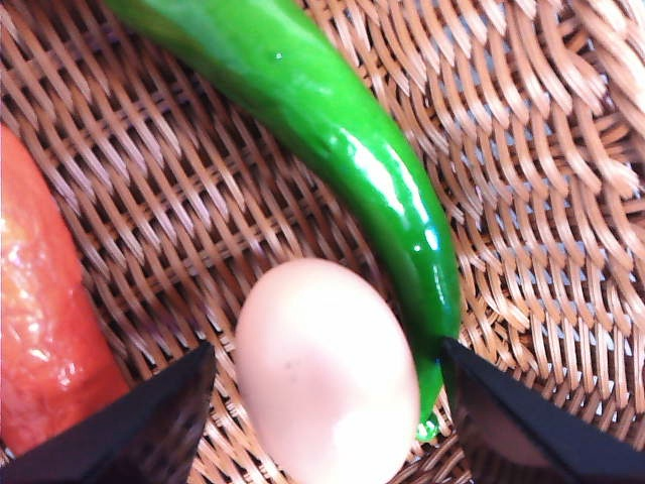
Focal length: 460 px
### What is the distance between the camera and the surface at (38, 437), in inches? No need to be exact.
about 4 inches

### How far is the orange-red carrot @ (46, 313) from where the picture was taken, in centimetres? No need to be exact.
about 10 centimetres

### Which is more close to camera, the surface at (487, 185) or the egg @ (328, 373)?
the egg @ (328, 373)

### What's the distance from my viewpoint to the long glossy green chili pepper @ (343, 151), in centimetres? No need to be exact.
about 11 centimetres

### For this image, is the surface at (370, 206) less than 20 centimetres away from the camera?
yes

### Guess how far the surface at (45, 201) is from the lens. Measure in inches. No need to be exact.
about 4 inches

